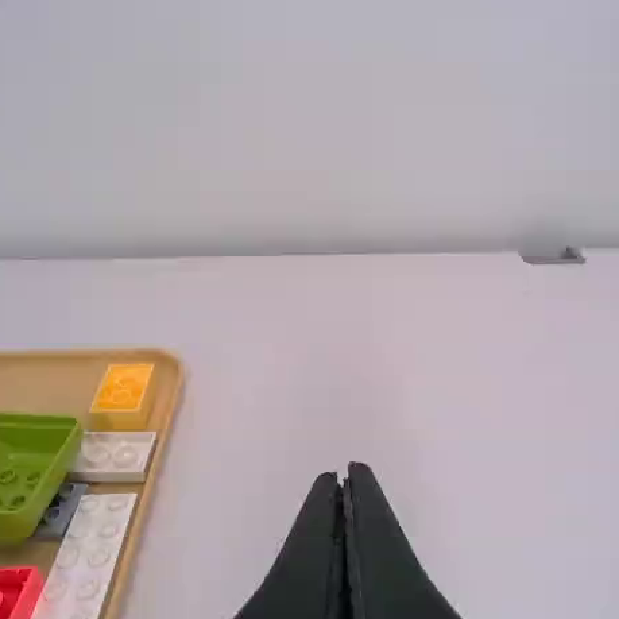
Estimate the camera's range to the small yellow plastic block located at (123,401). 13.6 inches
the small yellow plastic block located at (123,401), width 1.4 inches
